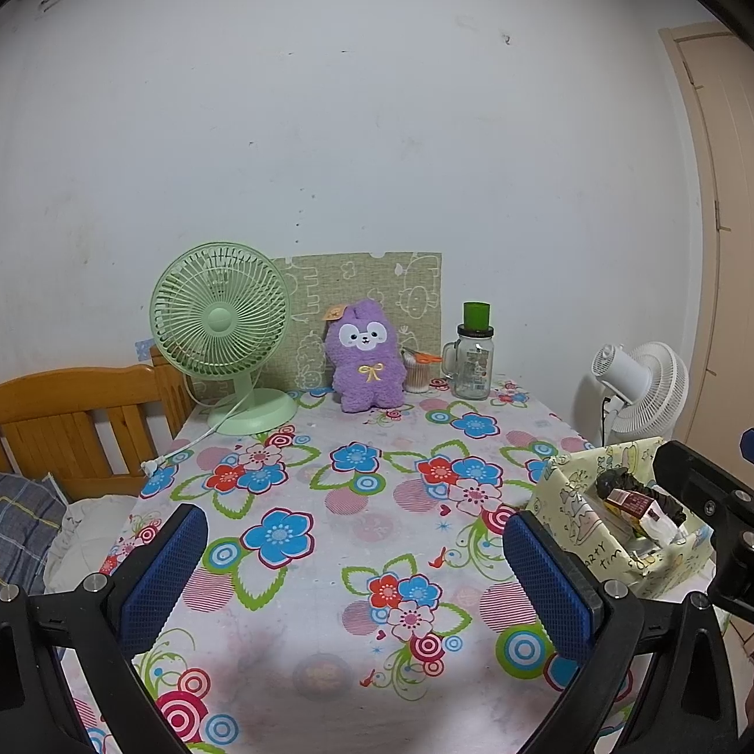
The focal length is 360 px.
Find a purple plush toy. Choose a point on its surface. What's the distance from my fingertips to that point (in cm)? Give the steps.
Where the fingertips would meet: pixel (352, 498), depth ≈ 13.1 cm
Purple plush toy: pixel (366, 362), depth ≈ 64.8 cm
Ahead = object depth - fingertip depth = 64.8 - 13.1 = 51.7 cm
Right of the fingertips ≈ 2.4 cm
Down from the fingertips ≈ -11.4 cm
Distance = √(ahead² + right² + down²) = √(51.7² + 2.4² + (-11.4)²) = 53.0 cm
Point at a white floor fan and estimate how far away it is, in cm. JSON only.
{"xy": [639, 385], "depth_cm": 68.0}
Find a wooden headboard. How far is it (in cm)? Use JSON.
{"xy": [59, 417], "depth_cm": 67.9}
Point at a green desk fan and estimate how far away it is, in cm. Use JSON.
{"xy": [224, 330], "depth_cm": 48.7}
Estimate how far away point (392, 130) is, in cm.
58.0
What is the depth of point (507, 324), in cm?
78.4
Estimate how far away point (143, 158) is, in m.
0.524
